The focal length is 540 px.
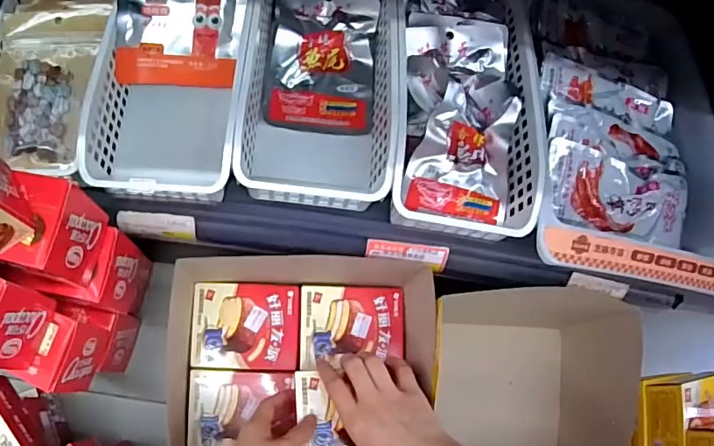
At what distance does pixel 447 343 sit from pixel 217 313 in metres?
0.303

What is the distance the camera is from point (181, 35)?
445 millimetres

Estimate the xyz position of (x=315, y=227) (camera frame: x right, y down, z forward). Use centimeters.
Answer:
(-3.5, 0.4, 45.8)

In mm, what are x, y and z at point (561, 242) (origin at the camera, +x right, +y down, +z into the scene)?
(169, 10, 421)

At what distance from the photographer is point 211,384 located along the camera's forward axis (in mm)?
501

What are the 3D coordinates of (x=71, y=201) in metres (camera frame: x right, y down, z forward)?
(-0.195, -0.020, 0.338)

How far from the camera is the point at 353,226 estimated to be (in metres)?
0.460

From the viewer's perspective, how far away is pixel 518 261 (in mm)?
479

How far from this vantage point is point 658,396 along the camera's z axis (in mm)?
473

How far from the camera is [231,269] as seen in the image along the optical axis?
0.530 metres

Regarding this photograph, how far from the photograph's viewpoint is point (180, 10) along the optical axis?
1.441 ft

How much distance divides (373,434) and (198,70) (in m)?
0.348

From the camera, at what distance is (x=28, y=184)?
32.7 cm

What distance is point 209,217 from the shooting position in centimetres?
45.5
